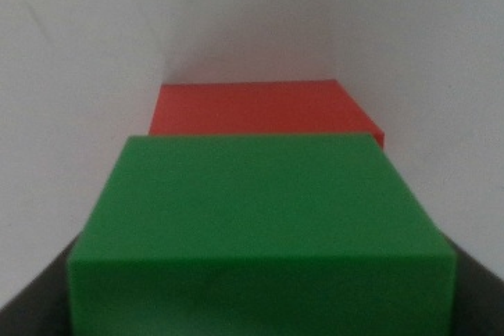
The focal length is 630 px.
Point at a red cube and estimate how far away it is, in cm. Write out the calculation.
Location: (261, 111)
Endpoints: (157, 103), (365, 113)
Size in pixels = √((365 − 157)² + (113 − 103)²) = 208 px
Physical size ≈ 5.5 cm
Depth = focal length × physical size ÷ size in pixels = 630 × 5.5 ÷ 208 = 16.7 cm
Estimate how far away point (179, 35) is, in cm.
17.3
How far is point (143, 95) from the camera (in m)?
0.178
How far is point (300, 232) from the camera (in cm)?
8.7
